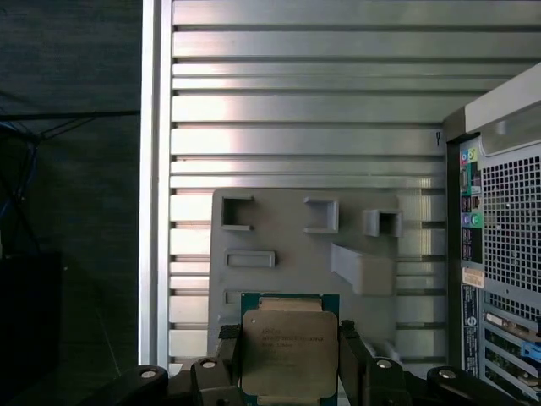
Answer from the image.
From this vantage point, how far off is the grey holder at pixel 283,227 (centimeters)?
The grey holder at pixel 283,227 lies at roughly 39.2 cm from the camera.
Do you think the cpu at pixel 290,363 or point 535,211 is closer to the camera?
Between the cpu at pixel 290,363 and point 535,211, the lens is nearest to the cpu at pixel 290,363.
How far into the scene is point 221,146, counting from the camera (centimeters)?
The distance between the camera and point 221,146 comes out to 40.3 cm.
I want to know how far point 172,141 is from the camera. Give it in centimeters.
In this image, the depth of point 172,141 is roughly 40.4 cm.
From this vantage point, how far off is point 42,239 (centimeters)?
The distance from the camera to point 42,239 is 125.6 cm.
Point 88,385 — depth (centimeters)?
The camera sees point 88,385 at a depth of 122.8 cm.
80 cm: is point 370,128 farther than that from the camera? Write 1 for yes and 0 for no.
0
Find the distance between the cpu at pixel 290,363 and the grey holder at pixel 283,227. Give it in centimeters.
The cpu at pixel 290,363 and the grey holder at pixel 283,227 sit about 24.7 cm from each other.
